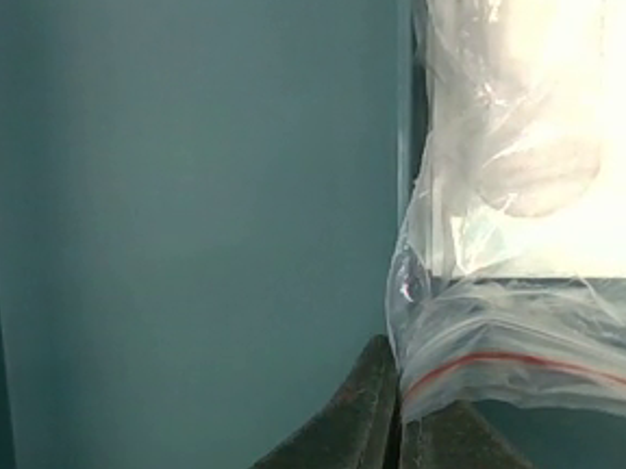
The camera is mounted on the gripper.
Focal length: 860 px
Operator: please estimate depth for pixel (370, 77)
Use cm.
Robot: 14.7 cm
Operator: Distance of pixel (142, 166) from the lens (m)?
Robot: 0.157 m
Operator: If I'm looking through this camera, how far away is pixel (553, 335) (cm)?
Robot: 12.8 cm
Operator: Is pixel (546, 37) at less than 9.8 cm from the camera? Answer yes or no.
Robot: no
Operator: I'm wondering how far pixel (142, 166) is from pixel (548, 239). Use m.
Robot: 0.073 m
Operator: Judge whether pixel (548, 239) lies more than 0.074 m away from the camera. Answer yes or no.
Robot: yes
